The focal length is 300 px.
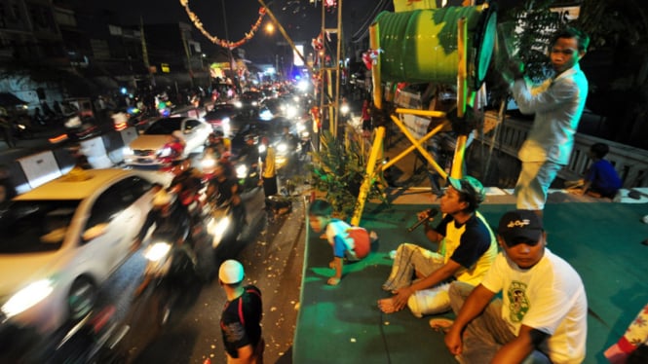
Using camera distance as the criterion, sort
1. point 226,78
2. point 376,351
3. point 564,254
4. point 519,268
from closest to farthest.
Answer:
point 519,268 → point 376,351 → point 564,254 → point 226,78

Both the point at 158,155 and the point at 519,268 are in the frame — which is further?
the point at 158,155

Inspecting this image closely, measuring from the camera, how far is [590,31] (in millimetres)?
6238

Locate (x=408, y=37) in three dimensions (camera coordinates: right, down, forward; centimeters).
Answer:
(95, -162, 334)

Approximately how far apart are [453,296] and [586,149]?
6527 mm

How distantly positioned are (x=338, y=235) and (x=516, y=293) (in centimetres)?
186

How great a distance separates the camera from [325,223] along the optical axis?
5020 millimetres

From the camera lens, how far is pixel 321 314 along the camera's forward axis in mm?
3225

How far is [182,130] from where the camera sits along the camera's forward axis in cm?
1141

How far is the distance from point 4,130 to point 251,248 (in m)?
17.2

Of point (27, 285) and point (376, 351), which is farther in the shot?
point (27, 285)

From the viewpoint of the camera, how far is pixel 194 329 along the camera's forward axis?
4.01 m

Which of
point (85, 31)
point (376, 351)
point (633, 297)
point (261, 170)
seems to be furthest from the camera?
point (85, 31)

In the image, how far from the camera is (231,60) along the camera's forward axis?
80.8 ft

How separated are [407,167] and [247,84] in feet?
148

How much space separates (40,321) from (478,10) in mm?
5934

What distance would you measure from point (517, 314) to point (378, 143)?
8.99 ft

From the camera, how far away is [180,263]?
515cm

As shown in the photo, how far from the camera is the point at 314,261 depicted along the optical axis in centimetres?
416

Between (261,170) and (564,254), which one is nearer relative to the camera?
(564,254)

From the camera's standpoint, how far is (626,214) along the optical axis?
4.97 metres

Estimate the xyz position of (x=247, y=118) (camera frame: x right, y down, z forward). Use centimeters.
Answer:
(-427, -354, 1647)

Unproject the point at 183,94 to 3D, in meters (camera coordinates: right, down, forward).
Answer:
(-15.38, -9.56, 32.56)
